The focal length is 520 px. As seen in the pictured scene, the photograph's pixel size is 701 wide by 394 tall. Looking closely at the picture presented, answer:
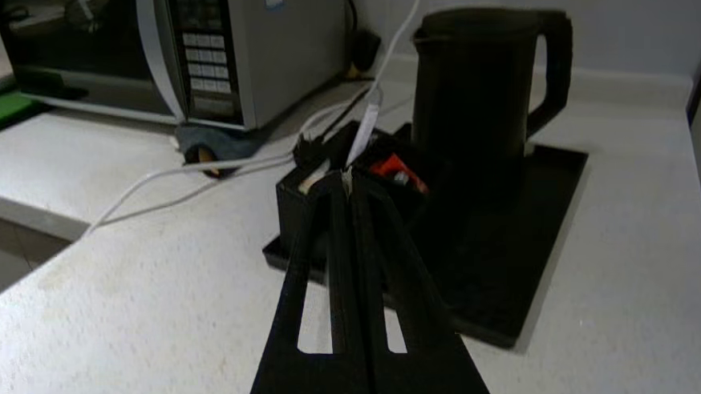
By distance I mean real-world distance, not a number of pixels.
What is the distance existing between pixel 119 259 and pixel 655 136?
699mm

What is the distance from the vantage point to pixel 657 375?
15.58 inches

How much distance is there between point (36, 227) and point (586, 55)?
0.835m

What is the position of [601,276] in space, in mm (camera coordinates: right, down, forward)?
(227, 73, 493)

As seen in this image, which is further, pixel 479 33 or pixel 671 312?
pixel 479 33

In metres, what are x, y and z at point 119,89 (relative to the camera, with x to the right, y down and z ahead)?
(-0.343, -0.160, 0.757)

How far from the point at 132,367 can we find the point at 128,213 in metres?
0.241

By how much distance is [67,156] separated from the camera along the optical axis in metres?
0.723

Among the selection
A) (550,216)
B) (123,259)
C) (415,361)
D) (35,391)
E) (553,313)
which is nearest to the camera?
(415,361)

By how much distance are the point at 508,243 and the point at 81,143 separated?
0.618 metres

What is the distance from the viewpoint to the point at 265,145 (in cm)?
73.1

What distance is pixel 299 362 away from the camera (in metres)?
0.078

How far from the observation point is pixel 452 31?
0.537 meters

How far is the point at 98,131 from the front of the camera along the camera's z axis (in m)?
0.791

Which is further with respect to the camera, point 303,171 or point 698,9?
point 698,9

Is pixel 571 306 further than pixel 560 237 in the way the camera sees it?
No

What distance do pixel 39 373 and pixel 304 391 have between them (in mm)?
414

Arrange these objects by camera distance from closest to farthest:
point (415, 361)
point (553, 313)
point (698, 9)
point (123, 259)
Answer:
point (415, 361), point (553, 313), point (123, 259), point (698, 9)

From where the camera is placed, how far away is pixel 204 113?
71.3 centimetres

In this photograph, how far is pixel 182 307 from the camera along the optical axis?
457 millimetres

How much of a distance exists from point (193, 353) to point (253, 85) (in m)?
0.389

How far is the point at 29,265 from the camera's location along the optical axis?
2.408ft

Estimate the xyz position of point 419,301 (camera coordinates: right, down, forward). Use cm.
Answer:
(1.2, 1.9, 9.6)
